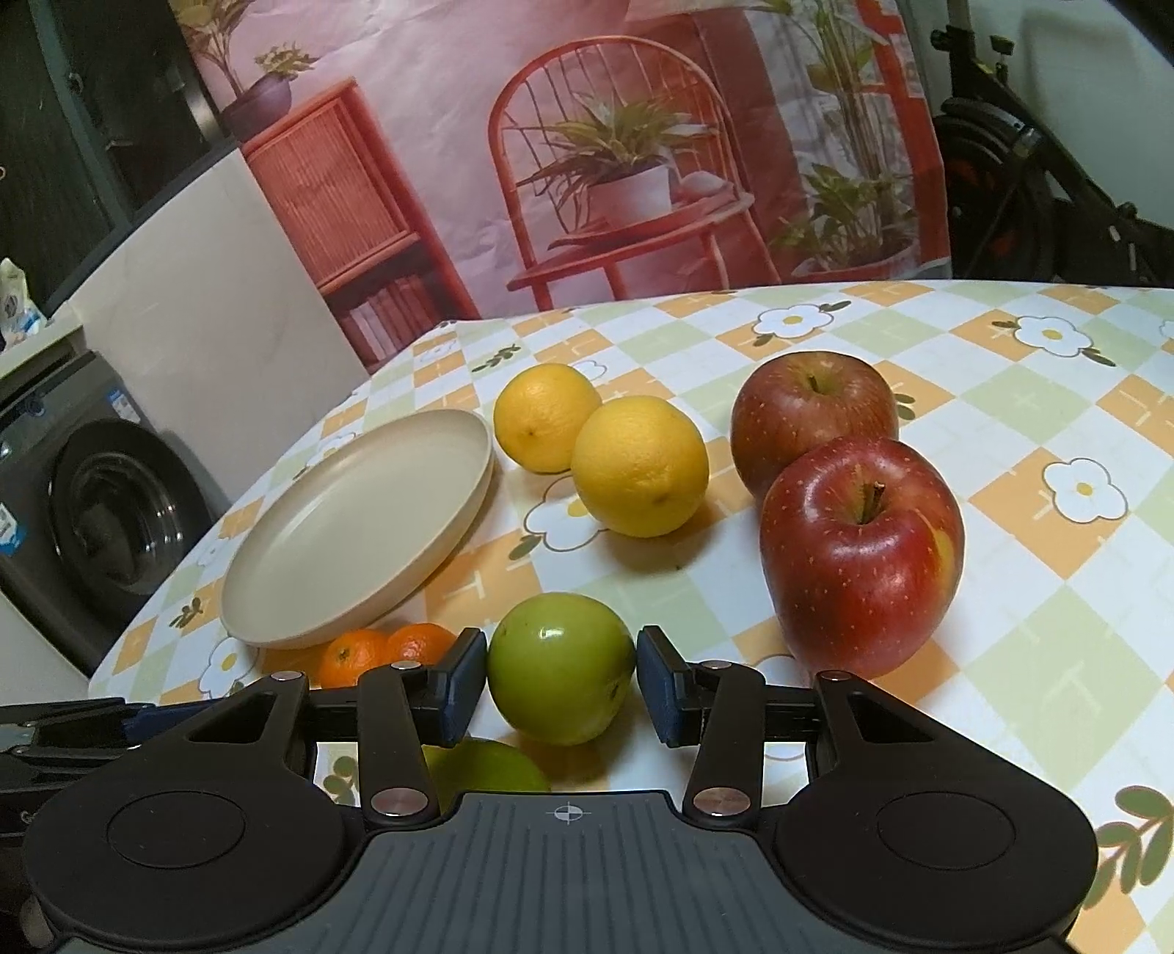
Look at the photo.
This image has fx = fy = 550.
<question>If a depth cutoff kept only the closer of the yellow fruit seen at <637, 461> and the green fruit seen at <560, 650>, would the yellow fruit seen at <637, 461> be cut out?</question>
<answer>Yes</answer>
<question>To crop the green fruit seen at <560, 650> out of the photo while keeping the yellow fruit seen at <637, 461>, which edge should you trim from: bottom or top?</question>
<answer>Bottom</answer>
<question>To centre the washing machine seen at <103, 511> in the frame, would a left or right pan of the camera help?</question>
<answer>Left</answer>
